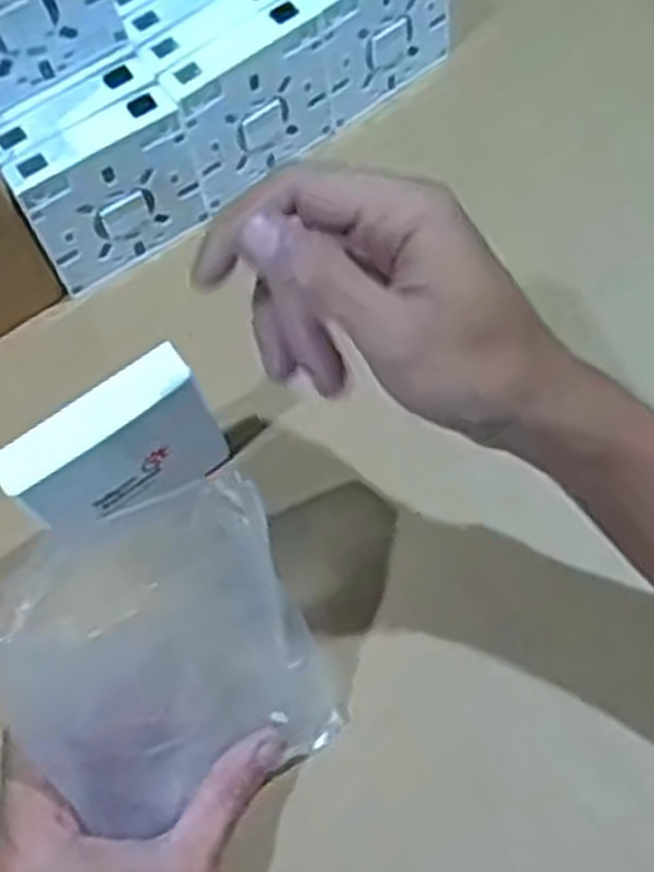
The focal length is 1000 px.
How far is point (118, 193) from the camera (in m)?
0.485
